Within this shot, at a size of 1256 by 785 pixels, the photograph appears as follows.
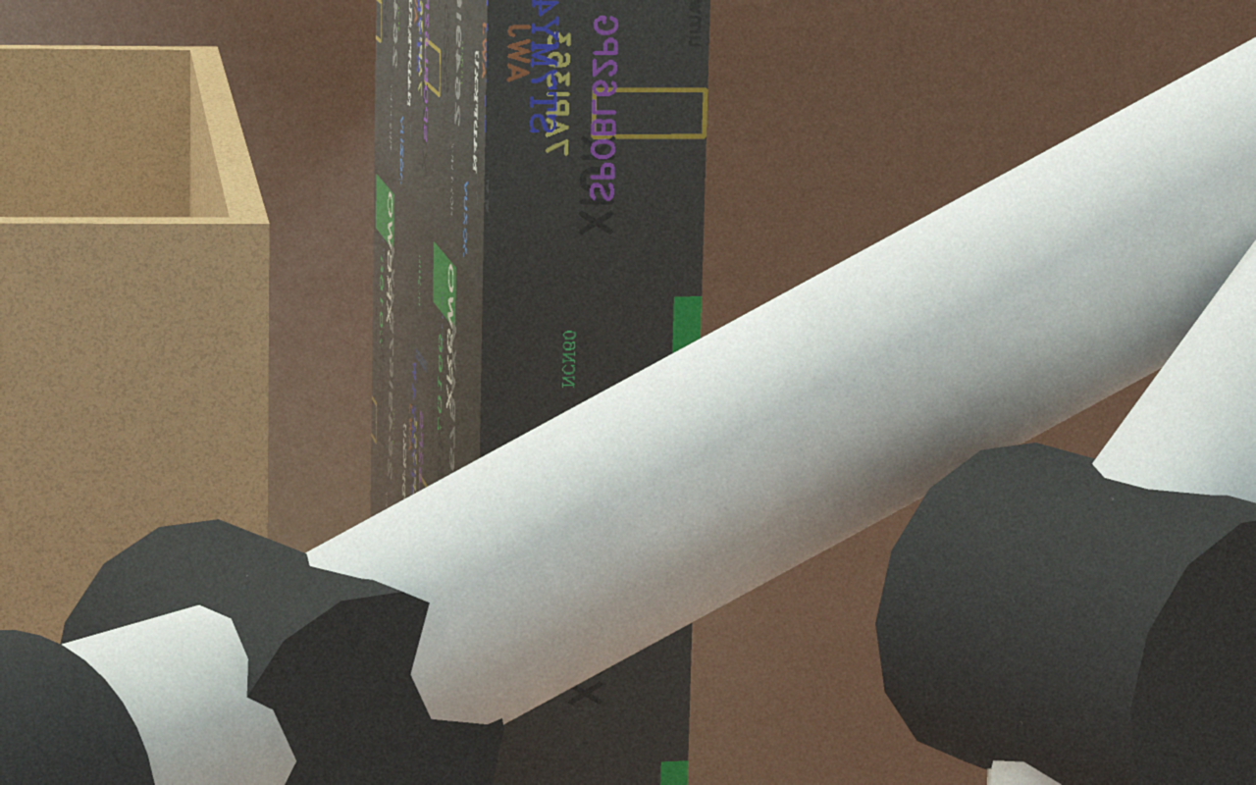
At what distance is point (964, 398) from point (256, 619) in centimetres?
12.7

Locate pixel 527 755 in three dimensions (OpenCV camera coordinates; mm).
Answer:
(-23, 83, 886)

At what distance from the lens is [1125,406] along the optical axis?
169.5 centimetres

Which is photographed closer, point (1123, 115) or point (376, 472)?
point (1123, 115)

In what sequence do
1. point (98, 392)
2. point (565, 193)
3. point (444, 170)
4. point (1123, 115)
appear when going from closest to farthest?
point (1123, 115) < point (98, 392) < point (565, 193) < point (444, 170)

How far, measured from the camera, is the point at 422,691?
0.66 metres

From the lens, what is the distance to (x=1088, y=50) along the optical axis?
3.04m

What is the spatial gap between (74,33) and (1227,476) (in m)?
2.42

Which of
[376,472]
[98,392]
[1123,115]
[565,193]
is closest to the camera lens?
[1123,115]

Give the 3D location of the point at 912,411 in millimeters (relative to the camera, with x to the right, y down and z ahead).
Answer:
(49, 3, 661)

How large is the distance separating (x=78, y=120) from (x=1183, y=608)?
0.53 metres

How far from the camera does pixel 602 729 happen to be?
2.913 ft

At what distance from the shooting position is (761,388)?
2.173 ft

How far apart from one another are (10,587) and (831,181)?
1.57 m

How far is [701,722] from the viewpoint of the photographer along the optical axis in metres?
1.21

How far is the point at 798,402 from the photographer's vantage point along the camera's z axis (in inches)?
25.98

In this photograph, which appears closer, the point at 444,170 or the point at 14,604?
the point at 14,604

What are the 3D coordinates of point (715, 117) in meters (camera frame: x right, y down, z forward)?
(0.059, -0.185, 2.595)

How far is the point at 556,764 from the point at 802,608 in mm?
463

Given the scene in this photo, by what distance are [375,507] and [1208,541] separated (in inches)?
18.77

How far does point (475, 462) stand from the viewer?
680 mm

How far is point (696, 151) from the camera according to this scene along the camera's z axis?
86.4cm
